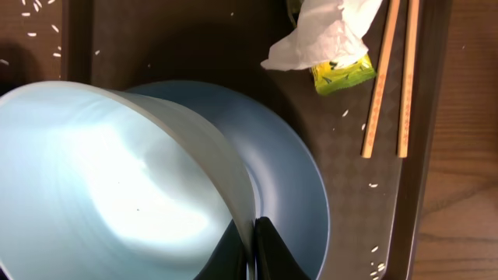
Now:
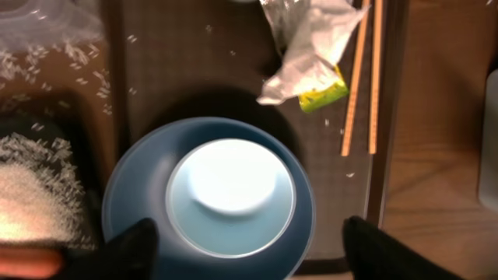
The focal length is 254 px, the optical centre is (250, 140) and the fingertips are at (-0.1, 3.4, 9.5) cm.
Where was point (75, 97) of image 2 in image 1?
[20, 53]
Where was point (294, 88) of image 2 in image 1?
[309, 59]
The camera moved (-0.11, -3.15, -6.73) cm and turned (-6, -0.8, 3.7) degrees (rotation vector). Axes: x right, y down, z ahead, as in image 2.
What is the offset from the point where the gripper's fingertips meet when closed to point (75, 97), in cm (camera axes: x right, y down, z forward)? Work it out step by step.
In image 1: (20, 53)
Lens distortion: small
With the camera's turn undone = (20, 53) rotated by (6, 0.8, -3.7) degrees = (11, 39)
Parallax in x = 11 − 75 = -64 px
Pixels from centre = 11 − 250 = -239 px
Depth = (focal length × move right − pixels from centre × move ahead) ÷ parallax = (254 × (-0.11) − (-239) × (-6.73)) ÷ (-64) = (-27.94 − 1608.47) ÷ (-64) = -1636.41 ÷ (-64) = 25.6 cm
Right of the camera ≈ -18.0 cm
Down from the camera ≈ -4.4 cm
From the fingertips = (right, down, depth) − fingertips = (-18.0, -4.4, 25.6) − (-0.1, 3.4, 9.5) = (-17.9, -7.8, 16.1) cm
Is that point where the fingertips would close? no
